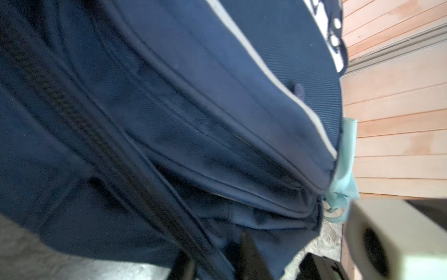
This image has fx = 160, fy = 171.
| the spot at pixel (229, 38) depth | 9 cm |
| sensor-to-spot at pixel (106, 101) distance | 7 cm |
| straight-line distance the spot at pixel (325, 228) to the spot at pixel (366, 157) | 39 cm |
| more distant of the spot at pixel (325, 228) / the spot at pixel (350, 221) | the spot at pixel (325, 228) |
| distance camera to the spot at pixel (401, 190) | 53 cm |
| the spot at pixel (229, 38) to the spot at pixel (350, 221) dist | 10 cm |
